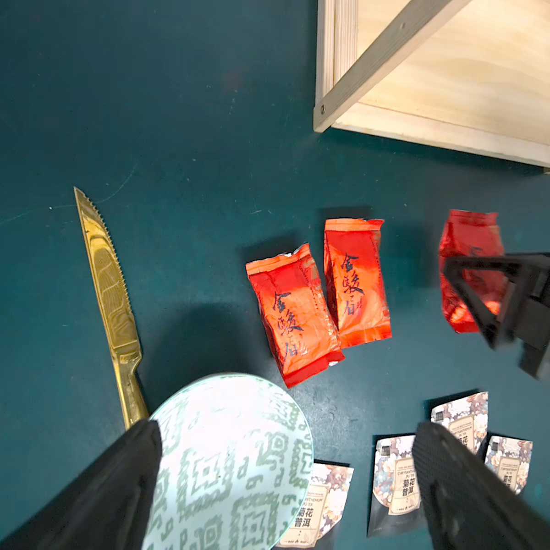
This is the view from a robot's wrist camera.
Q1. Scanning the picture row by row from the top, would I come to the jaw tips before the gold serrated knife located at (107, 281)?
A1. No.

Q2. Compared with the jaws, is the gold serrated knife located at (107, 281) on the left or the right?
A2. Left.

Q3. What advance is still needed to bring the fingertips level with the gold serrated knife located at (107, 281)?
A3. 12.7 centimetres.

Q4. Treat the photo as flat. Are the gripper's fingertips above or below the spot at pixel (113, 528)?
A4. Above.

